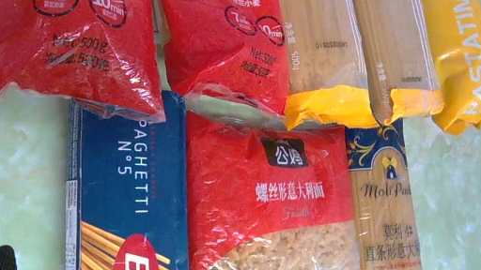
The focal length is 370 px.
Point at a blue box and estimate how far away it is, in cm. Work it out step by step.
Location: (124, 244)
Opposite edges: (66, 233), (186, 233)
Span in the image = 186 − 66 = 120 px
Real span ≈ 7.4 cm
Depth = focal length × real span / span in the image = 370 × 7.4 / 120 = 22.8 cm
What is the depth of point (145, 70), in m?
0.177
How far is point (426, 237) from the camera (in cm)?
41.1
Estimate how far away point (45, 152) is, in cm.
23.9
